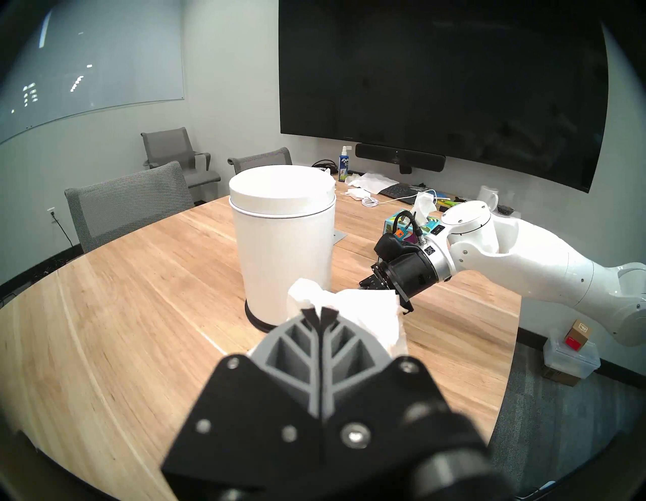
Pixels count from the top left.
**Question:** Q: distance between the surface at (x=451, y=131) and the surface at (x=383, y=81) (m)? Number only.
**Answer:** 0.396

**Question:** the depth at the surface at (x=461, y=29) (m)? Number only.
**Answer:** 0.802

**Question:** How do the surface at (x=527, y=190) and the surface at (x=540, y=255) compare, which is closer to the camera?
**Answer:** surface at (x=540, y=255)

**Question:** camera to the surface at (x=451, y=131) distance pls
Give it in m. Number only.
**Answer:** 1.011

